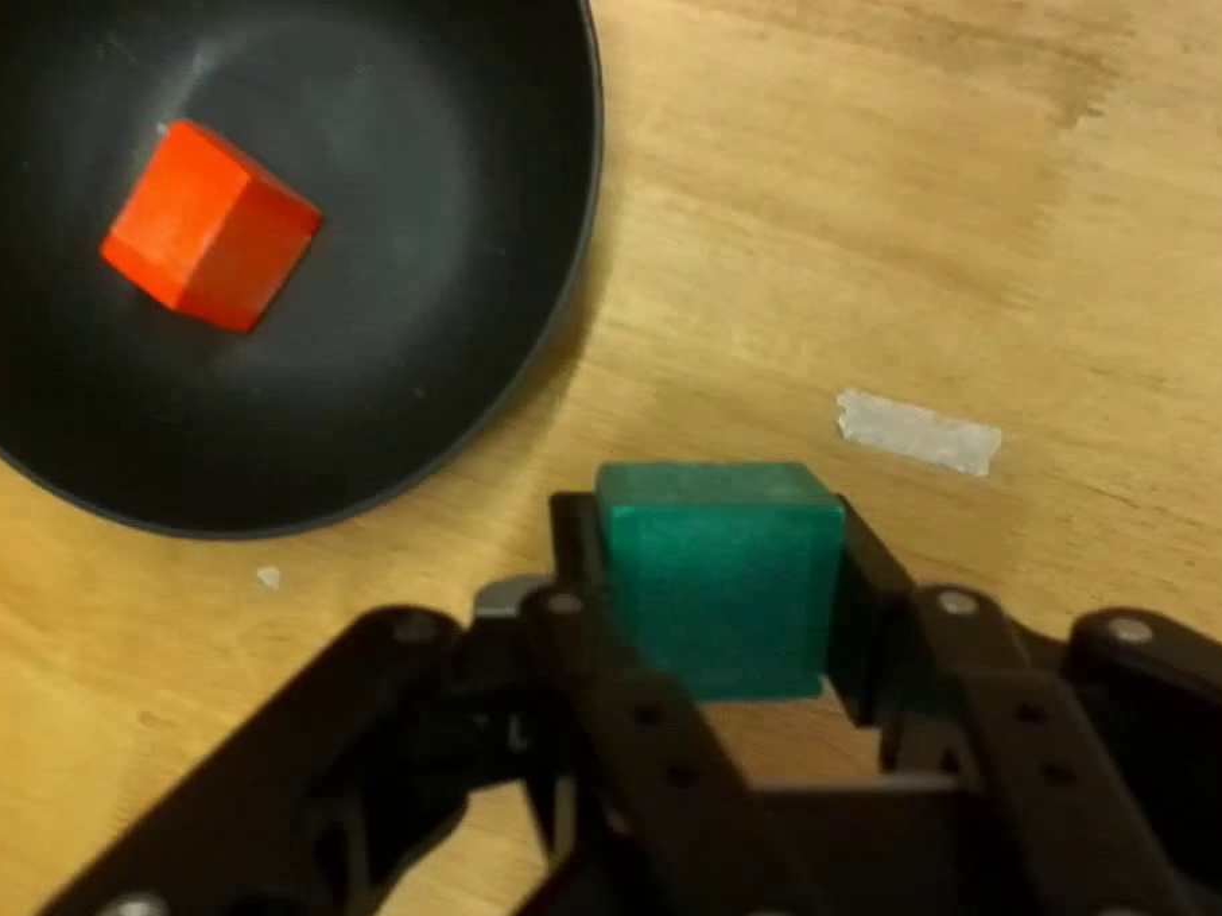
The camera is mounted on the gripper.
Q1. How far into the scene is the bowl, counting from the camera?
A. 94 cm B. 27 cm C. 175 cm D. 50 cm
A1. B

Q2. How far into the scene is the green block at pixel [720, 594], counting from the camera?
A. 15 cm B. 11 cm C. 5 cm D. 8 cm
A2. A

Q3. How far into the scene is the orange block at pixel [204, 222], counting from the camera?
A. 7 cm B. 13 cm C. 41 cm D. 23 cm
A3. D

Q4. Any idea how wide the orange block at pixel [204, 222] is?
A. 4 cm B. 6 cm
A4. A

